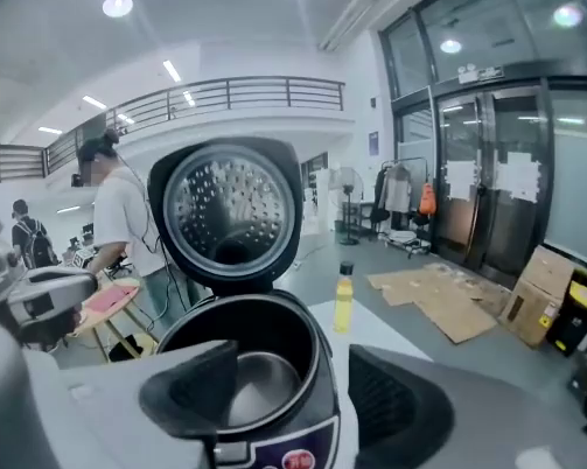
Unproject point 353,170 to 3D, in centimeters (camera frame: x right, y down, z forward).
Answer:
(136.5, -149.3, 391.4)

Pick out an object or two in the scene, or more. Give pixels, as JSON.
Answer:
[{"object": "inner pot", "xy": [254, 383]}]

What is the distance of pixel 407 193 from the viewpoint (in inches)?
106.21

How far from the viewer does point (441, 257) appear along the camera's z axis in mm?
2374

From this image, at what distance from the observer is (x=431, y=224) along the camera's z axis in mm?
2511

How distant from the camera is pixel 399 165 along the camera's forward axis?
2.690 m

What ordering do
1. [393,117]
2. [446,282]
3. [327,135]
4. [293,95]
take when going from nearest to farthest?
[446,282]
[393,117]
[293,95]
[327,135]

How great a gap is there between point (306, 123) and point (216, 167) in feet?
13.086

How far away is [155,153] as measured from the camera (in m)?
3.051

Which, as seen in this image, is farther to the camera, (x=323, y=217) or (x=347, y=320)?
(x=323, y=217)

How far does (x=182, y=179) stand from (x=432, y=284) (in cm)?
245.8

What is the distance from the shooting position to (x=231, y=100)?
3.170m

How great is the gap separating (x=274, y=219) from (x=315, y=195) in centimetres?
629.5

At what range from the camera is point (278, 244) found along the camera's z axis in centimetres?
32.6

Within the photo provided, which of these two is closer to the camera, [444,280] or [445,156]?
[444,280]

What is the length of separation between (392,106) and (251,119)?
107.79 inches

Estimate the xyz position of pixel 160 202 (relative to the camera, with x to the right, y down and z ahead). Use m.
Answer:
(-0.221, -0.059, 0.255)

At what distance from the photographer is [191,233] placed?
0.976ft
